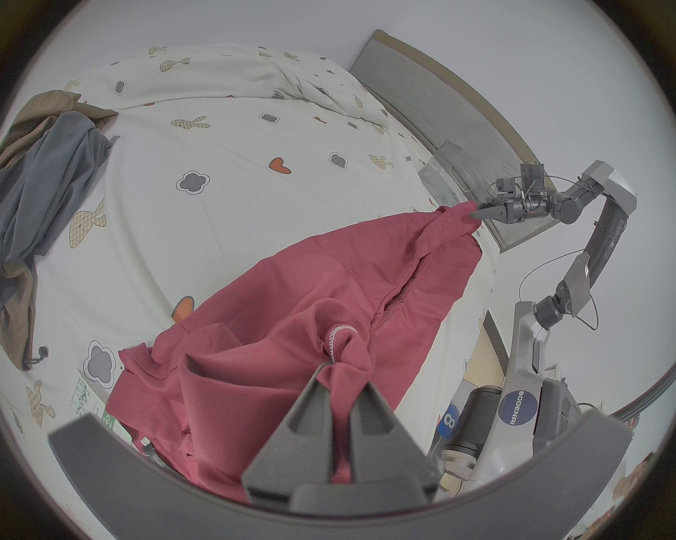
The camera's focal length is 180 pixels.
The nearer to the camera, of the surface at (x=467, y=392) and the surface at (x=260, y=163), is the surface at (x=260, y=163).
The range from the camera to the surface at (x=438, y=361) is 27.0 centimeters.
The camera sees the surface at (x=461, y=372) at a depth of 29.3 centimeters.
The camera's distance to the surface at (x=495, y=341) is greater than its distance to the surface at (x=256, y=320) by 87.9 centimeters.
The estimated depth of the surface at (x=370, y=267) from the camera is 24.9 centimeters.
